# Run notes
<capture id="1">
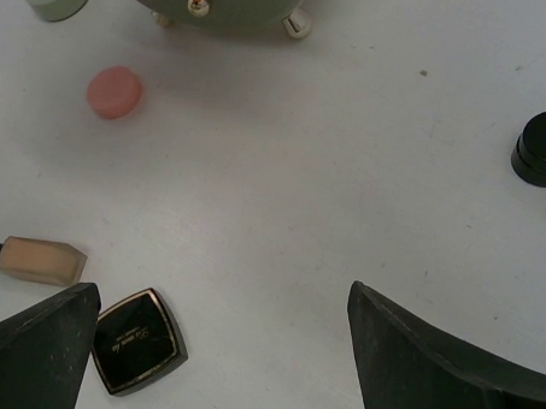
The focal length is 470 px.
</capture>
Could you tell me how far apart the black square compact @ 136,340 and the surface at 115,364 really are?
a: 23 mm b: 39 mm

a: 23 mm

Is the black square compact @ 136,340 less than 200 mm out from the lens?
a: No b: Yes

a: No

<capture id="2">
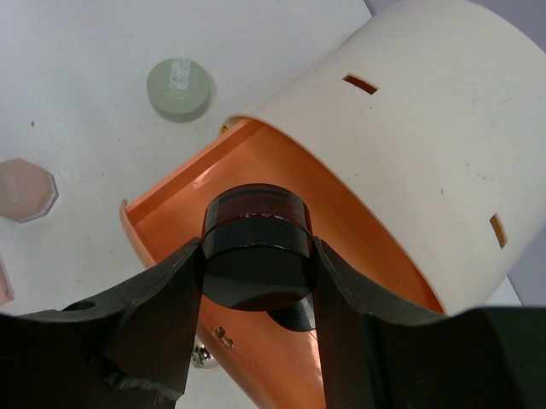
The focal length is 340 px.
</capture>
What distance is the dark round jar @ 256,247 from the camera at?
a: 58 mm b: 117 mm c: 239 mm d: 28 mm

b: 117 mm

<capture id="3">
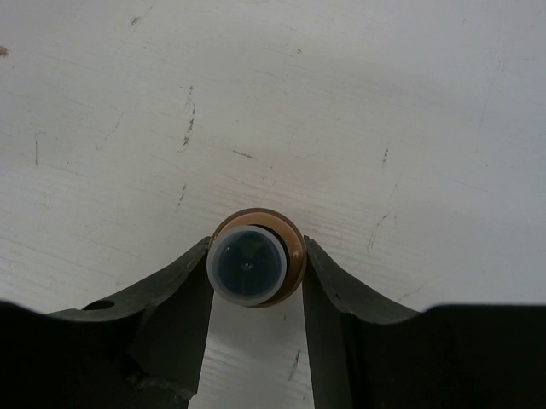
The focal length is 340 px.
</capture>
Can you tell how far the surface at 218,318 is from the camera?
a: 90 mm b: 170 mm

b: 170 mm

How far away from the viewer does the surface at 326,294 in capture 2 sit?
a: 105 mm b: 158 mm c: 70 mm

a: 105 mm

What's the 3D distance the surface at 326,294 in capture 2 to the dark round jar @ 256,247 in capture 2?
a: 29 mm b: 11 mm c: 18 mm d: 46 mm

a: 29 mm

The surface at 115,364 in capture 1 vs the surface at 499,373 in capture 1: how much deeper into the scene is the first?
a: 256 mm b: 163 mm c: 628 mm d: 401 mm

a: 256 mm

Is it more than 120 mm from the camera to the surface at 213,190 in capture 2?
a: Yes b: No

a: Yes

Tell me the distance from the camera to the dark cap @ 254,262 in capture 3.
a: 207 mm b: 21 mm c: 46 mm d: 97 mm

d: 97 mm

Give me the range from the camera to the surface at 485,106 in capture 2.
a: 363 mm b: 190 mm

b: 190 mm

